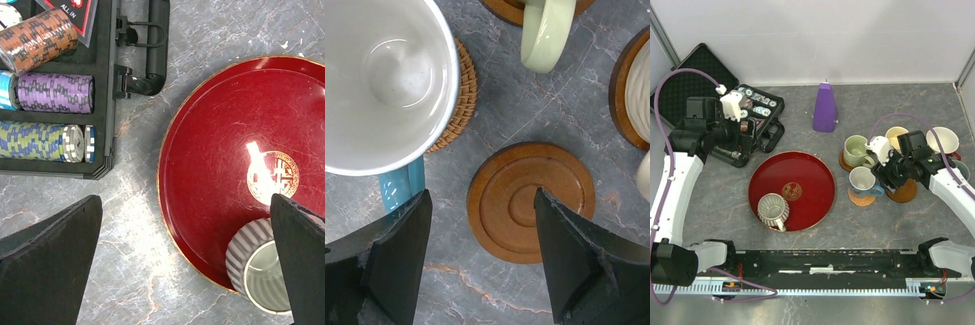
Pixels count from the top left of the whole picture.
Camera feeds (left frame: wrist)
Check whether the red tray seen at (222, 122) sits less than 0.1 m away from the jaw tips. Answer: No
